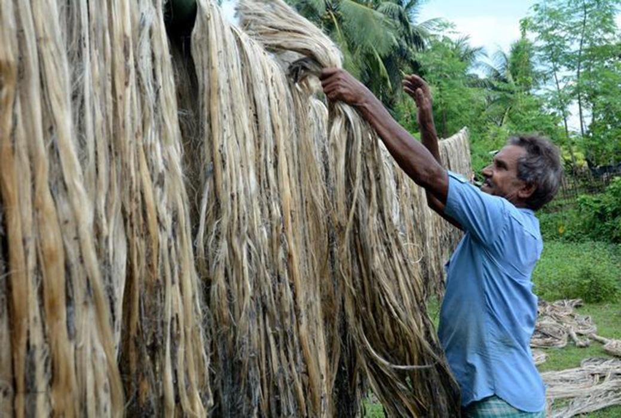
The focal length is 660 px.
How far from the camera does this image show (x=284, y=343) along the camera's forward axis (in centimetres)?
173

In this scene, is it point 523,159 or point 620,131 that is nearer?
point 523,159

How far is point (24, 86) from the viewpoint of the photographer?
104cm

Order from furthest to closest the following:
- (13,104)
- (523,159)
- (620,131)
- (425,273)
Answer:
(620,131)
(425,273)
(523,159)
(13,104)

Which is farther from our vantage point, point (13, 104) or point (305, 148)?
point (305, 148)

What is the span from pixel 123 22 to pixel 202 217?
0.48 m

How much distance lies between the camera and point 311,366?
6.00ft

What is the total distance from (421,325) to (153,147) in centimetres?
124

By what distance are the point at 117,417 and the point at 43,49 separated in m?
0.64

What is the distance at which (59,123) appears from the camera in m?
1.07

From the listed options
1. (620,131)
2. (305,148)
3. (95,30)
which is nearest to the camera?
(95,30)

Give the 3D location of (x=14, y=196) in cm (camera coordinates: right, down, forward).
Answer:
(-46, -2, 101)

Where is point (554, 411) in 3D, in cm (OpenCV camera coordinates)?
(192, 159, 515)

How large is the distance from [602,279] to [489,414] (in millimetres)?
7793

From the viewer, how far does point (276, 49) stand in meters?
1.98

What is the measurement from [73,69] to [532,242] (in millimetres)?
1719

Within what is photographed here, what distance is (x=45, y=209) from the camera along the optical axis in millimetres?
1038

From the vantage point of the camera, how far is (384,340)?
2098 millimetres

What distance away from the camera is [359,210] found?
6.62 feet

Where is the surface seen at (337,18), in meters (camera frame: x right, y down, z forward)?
(0.86, -6.10, 21.02)

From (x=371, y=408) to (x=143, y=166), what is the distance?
155 inches

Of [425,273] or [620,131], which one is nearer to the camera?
[425,273]

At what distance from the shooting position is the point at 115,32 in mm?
1259
